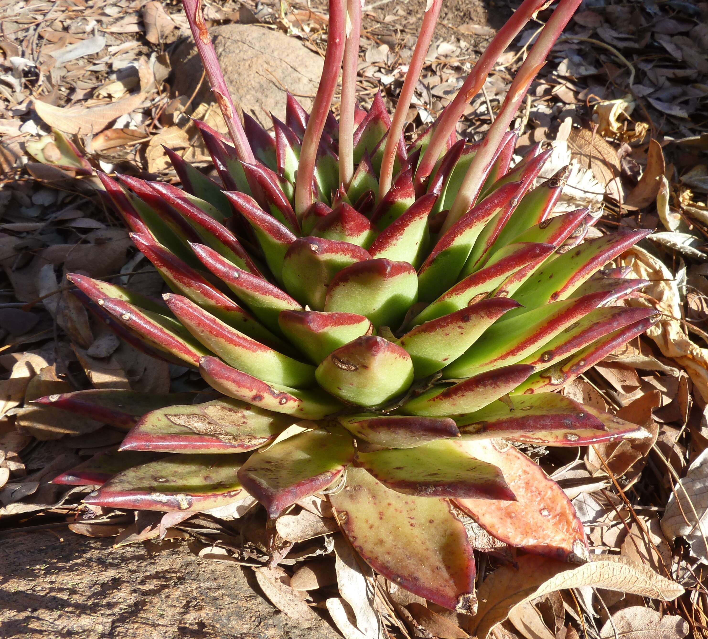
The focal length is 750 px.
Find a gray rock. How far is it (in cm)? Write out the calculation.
Location: (253, 69)
Edge pixels: (173, 59), (319, 78)
Apparent size = sqrt((319 - 173)^2 + (78 - 59)^2) = 147 px
True size ≈ 11.3 cm
Distance from the camera = focal length * true size / apparent size = 750 * 11.3 / 147 = 57.7 cm
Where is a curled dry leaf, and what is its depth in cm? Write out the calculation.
Location: (86, 115)
Edge pixels: (42, 119), (142, 102)
Apparent size = sqrt((142 - 42)^2 + (119 - 102)^2) = 101 px
True size ≈ 7.5 cm
Distance from the camera = focal length * true size / apparent size = 750 * 7.5 / 101 = 55.7 cm
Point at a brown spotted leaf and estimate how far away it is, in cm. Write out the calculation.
Location: (206, 428)
Edge pixels: (126, 436), (296, 419)
Apparent size = sqrt((296 - 126)^2 + (436 - 419)^2) = 171 px
True size ≈ 7.8 cm
Distance from the camera = focal length * true size / apparent size = 750 * 7.8 / 171 = 34.2 cm
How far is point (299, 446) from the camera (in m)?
0.352
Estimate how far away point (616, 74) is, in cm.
58.9
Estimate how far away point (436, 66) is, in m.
0.610
